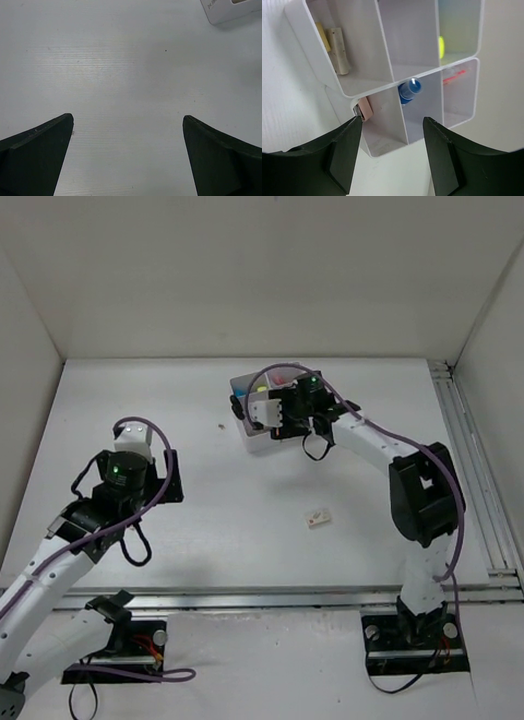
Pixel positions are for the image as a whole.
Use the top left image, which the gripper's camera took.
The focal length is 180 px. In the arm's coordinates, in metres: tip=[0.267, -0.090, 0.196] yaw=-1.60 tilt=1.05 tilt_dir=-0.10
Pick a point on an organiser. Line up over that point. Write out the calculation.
Organiser: pixel (228, 4)
Spot straight below the gripper: (119, 122)
Offset right in the picture ≈ 0.178 m
Offset up in the picture ≈ 0.196 m
Picture right, in the arm's axes = (cos(yaw), sin(yaw)) = (cos(-1.60), sin(-1.60)) = (-0.029, -1.000)
Picture up, in the arm's axes = (-sin(yaw), cos(yaw)) = (1.000, -0.029)
Move = offset right · picture right + offset up · picture up = 0.178 · (-0.029, -1.000) + 0.196 · (1.000, -0.029) = (0.191, -0.184) m
New position = tip + move = (0.267, -0.090) + (0.191, -0.184) = (0.458, -0.274) m
Distance to move = √(0.191² + (-0.184)²) = 0.265 m
Lined up before the move (within 0.02 m)? 0.265 ≥ 0.02, so no
